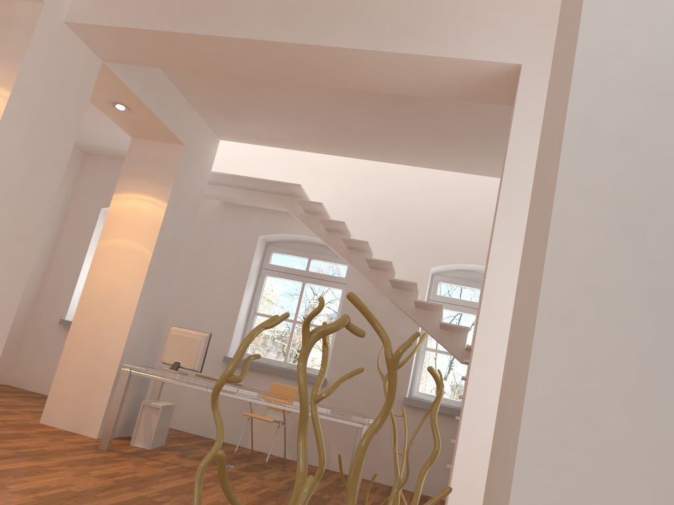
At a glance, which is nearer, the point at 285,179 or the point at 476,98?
the point at 476,98

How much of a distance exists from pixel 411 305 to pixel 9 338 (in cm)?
534

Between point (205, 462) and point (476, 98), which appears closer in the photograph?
point (205, 462)

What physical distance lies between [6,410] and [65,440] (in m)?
1.28

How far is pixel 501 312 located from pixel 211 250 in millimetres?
5384

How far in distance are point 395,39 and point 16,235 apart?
2888mm

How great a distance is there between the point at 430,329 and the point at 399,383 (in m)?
0.95

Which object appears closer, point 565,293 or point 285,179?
point 565,293

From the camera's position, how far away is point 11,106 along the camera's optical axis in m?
3.82

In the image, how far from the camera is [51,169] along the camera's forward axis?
4.27 meters

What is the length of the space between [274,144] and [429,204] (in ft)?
7.06

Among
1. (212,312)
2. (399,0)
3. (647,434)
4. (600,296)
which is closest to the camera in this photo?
(647,434)

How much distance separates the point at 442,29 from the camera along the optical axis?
3577mm

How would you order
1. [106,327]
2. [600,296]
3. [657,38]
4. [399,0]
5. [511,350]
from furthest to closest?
[106,327] → [399,0] → [511,350] → [657,38] → [600,296]

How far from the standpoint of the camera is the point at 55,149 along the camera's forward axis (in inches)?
168

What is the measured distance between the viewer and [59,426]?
217 inches

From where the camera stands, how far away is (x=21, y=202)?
13.3 ft

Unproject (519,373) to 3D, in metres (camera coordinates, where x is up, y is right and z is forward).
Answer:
(-0.16, 0.24, 0.76)

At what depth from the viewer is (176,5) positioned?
399cm

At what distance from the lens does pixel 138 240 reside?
587 cm

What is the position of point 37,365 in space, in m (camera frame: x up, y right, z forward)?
(-1.52, -4.01, 7.82)

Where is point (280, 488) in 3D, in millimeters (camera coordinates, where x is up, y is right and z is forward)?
(-2053, -490, 5079)

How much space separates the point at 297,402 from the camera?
16.5ft
